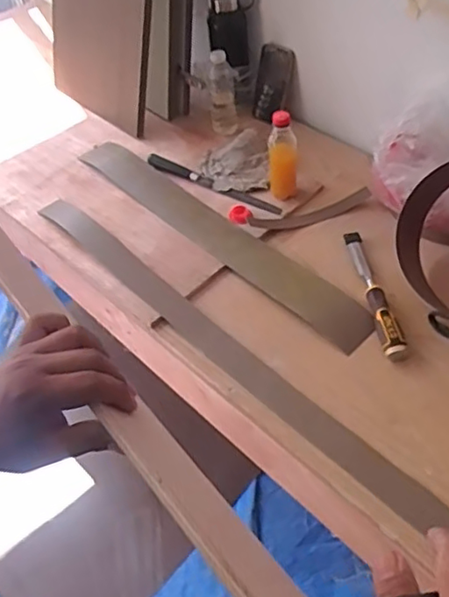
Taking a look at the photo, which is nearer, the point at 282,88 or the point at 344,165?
the point at 344,165

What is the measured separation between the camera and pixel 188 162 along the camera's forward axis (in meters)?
1.32

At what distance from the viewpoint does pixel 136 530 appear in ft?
5.04

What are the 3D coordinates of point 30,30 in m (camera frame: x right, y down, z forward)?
(-0.567, -0.786, 1.760)

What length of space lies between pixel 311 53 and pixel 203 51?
0.821 feet

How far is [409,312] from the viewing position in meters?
0.98

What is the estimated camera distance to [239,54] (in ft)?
4.38

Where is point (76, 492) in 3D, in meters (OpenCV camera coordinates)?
(-0.362, 0.473, 1.582)

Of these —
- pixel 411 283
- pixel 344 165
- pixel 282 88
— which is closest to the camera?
pixel 411 283

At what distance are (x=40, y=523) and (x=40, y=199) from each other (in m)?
0.80

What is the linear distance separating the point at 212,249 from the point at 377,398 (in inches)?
15.90

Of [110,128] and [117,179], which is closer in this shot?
[117,179]

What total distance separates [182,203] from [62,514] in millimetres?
850

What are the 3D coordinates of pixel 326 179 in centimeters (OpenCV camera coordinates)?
(20.9, -24.4, 123.7)

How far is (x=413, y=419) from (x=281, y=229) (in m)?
0.44

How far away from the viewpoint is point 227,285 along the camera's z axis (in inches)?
42.56

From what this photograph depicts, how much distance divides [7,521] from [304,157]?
1128mm

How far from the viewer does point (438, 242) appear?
42.82 inches

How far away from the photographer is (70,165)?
139.3 centimetres

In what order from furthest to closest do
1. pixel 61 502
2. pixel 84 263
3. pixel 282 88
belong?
pixel 61 502
pixel 282 88
pixel 84 263

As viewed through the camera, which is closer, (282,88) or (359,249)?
(359,249)

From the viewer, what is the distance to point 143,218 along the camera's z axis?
1221 mm

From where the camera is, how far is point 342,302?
1.02 metres
